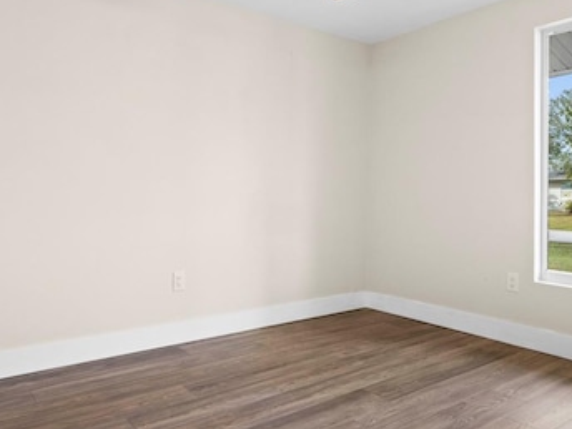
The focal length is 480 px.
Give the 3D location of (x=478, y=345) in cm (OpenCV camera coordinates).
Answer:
(135, 92, 329)

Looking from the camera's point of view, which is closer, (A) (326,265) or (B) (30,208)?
(B) (30,208)

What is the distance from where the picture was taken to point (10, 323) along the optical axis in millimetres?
2739

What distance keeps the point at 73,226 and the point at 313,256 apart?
6.50 ft

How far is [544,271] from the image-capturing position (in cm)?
331

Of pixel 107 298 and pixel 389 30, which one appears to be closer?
pixel 107 298

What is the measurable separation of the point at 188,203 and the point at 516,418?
241 centimetres

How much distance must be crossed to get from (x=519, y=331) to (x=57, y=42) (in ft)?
11.5

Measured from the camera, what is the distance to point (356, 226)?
4469 millimetres

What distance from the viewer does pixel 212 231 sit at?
3.55 m

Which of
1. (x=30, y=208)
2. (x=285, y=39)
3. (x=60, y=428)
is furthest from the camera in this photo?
(x=285, y=39)

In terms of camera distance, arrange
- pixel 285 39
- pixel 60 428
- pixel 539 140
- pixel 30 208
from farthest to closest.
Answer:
1. pixel 285 39
2. pixel 539 140
3. pixel 30 208
4. pixel 60 428

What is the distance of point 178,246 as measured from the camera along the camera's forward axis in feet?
11.1

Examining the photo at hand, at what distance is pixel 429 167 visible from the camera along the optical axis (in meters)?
3.98

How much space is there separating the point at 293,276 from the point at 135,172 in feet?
5.13

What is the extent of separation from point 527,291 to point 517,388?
952 millimetres

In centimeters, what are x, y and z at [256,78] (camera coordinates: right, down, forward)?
(-22, -103, 382)

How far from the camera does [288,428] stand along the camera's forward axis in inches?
82.5

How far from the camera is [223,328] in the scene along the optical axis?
11.7 ft

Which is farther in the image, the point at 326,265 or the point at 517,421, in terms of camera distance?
the point at 326,265

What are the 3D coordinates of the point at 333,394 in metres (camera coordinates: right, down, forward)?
(0.25, 0.96, 2.46)

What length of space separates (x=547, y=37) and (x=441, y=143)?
0.99 meters

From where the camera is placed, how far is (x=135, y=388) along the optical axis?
2.56 m
